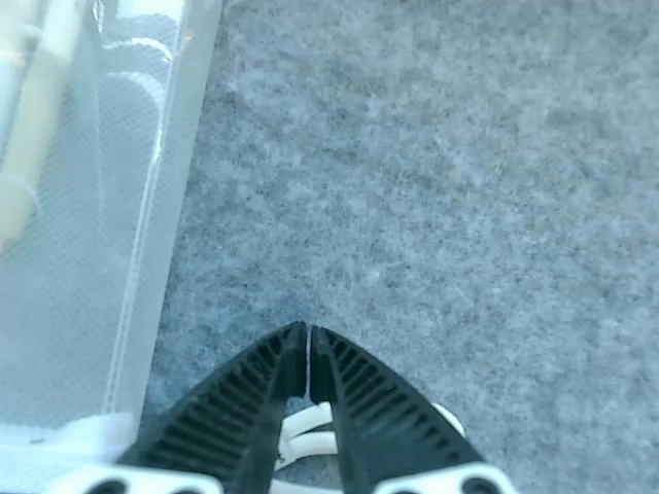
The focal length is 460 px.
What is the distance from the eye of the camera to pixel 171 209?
0.490 feet

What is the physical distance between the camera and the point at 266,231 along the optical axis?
14.9 centimetres

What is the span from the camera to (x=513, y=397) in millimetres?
138

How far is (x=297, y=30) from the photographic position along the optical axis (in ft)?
0.561

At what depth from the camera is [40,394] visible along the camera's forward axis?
0.440 ft

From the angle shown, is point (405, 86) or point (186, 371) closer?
point (186, 371)

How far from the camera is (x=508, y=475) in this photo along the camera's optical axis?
0.436 feet

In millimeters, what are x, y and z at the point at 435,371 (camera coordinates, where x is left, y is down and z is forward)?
(-28, 37, 140)

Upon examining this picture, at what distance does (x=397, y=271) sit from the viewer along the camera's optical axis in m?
0.147

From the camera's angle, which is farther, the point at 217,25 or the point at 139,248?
the point at 217,25

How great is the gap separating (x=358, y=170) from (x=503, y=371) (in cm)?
7.8

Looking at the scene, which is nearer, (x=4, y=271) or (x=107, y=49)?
(x=4, y=271)

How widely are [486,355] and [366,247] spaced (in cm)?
4.9

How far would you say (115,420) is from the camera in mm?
131

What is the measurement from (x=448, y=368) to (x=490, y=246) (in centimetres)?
4.2

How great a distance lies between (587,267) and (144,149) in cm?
14.9

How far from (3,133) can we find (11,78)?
0.071ft

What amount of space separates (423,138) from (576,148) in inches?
2.08

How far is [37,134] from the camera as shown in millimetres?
155

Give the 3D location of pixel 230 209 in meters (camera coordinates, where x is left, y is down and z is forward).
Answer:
(0.036, -0.012, 0.151)

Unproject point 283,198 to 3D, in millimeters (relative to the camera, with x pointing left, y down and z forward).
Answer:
(19, -16, 153)
